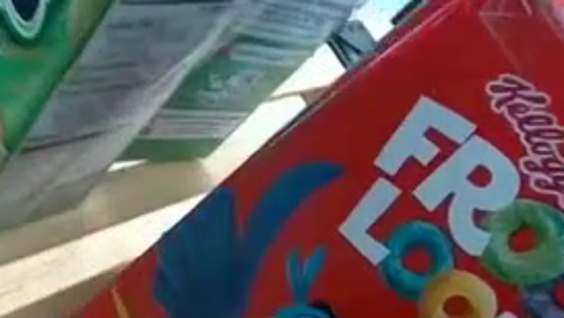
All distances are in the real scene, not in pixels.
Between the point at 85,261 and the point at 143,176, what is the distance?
0.121 ft

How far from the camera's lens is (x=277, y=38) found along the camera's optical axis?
170mm

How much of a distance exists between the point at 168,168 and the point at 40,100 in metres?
0.095

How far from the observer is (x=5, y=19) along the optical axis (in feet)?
0.364

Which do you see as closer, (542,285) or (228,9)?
(542,285)

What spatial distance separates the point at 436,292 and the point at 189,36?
0.062m

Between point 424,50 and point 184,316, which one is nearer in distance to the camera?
point 424,50

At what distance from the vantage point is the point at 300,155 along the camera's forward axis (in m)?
0.100

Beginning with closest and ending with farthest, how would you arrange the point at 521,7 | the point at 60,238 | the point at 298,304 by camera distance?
the point at 521,7, the point at 298,304, the point at 60,238

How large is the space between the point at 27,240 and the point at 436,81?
0.114 m

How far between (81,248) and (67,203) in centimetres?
1.4

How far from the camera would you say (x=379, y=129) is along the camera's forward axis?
9.3 centimetres

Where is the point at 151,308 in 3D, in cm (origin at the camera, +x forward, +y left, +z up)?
(12.5, 2.5, -2.9)

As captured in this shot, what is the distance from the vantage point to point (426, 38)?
0.088 metres

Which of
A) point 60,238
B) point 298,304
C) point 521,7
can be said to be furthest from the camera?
point 60,238

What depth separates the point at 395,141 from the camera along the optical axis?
9.2cm

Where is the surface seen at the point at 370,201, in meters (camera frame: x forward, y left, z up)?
(0.096, -0.012, -0.006)

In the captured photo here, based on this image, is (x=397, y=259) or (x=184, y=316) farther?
(x=184, y=316)

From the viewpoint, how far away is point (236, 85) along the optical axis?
7.15 inches

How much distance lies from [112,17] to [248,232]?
0.128ft

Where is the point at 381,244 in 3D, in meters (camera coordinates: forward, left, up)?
(0.095, -0.014, -0.012)

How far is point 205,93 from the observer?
0.176 meters

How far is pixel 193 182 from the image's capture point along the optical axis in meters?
0.209
